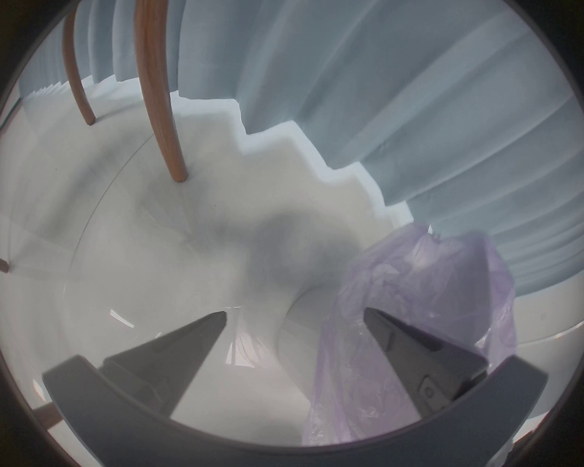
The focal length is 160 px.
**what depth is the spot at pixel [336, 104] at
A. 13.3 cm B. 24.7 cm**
B

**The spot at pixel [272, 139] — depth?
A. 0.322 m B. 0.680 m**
A

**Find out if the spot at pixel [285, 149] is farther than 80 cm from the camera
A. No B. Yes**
A

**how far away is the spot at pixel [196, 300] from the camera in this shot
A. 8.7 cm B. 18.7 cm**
B

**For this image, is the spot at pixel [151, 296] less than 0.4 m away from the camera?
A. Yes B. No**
A

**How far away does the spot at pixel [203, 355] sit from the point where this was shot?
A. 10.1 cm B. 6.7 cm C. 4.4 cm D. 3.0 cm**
B

